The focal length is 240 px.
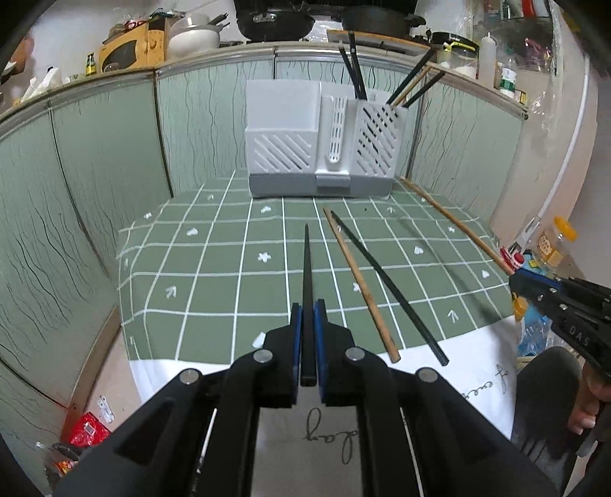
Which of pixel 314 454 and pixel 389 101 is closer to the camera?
pixel 314 454

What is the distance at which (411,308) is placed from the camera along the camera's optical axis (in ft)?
0.694

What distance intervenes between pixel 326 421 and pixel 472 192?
0.883 meters

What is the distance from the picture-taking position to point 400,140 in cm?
31.3

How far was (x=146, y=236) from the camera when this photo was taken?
0.271m

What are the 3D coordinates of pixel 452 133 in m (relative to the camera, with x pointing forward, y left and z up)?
(0.568, -0.468, 0.380)

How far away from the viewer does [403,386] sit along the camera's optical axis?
64mm

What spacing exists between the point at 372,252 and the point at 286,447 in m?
0.223

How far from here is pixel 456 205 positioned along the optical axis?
397mm

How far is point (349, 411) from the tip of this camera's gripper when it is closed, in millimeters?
85

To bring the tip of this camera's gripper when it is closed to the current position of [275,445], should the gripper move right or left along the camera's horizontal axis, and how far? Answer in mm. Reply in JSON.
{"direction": "left", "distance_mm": 19}

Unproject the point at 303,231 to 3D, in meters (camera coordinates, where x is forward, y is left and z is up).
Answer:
(0.296, 0.003, 0.028)

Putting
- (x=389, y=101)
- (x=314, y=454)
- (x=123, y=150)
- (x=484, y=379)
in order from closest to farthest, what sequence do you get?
(x=314, y=454), (x=484, y=379), (x=389, y=101), (x=123, y=150)

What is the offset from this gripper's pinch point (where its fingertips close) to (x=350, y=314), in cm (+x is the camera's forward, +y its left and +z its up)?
(7.6, -4.1, -2.1)

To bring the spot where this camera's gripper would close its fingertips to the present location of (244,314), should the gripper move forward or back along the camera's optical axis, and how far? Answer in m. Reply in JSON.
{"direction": "forward", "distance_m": 0.070}

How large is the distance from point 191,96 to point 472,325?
913 millimetres

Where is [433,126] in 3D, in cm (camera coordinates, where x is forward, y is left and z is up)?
(56.9, -39.5, 39.2)

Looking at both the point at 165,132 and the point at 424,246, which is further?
the point at 165,132

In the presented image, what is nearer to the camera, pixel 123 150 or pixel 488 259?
pixel 488 259

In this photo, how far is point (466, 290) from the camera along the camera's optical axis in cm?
23.2

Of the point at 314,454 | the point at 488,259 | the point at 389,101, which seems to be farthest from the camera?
the point at 389,101

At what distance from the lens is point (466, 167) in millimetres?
630

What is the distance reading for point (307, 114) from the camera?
0.291 meters

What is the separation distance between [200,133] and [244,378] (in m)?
0.840

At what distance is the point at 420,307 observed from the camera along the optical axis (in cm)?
21.3

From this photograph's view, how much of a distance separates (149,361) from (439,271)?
323 mm

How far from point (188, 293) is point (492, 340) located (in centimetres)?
32.0
